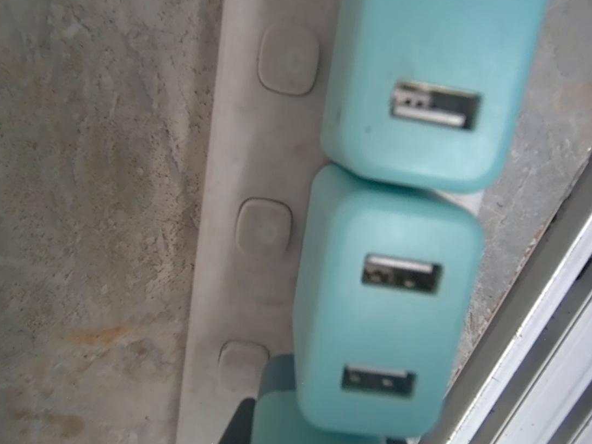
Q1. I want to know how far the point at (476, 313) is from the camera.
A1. 14 cm

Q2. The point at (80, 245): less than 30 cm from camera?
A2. Yes

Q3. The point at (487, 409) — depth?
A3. 15 cm

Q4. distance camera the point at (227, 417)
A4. 12 cm

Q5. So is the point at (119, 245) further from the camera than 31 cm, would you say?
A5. No

